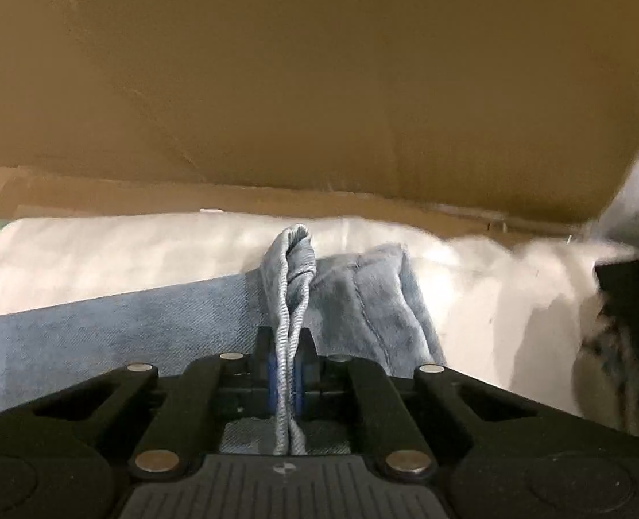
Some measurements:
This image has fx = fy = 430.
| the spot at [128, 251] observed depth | 8 inches |
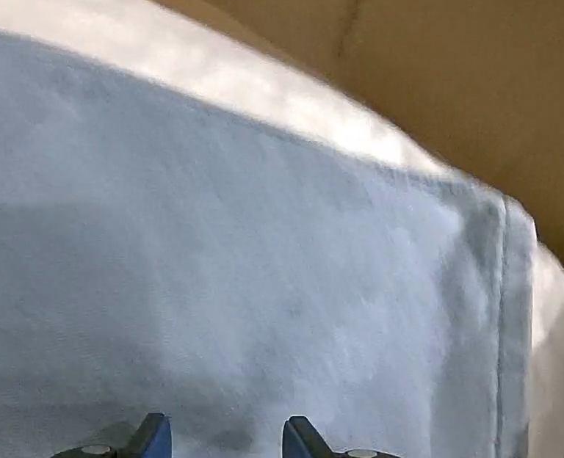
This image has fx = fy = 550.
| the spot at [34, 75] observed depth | 9 inches |
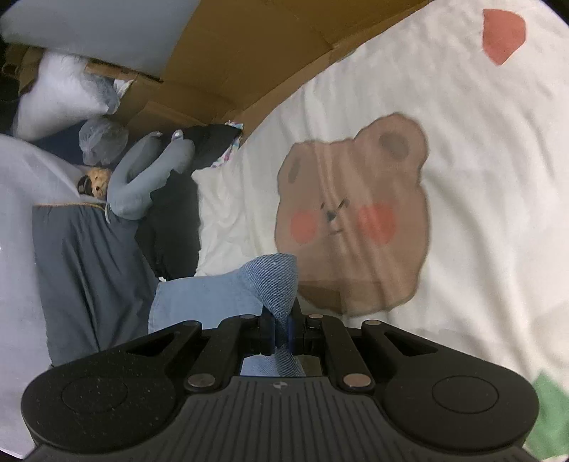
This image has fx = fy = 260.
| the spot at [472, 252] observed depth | 6 inches |
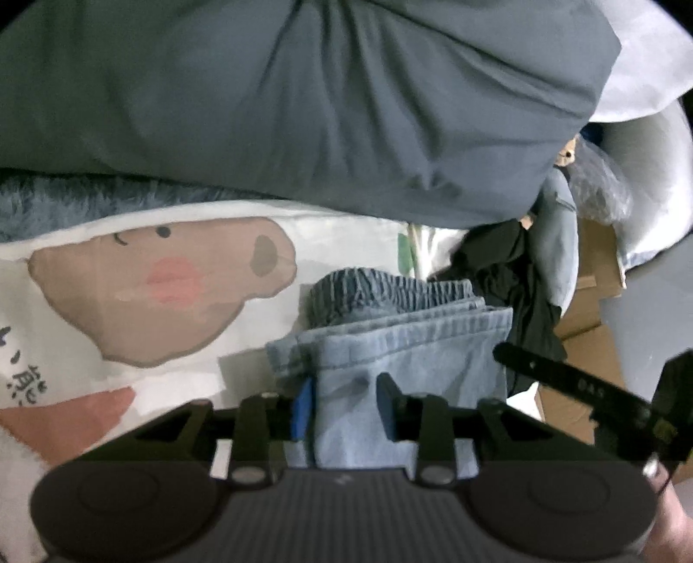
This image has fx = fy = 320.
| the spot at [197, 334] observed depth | 7 inches |
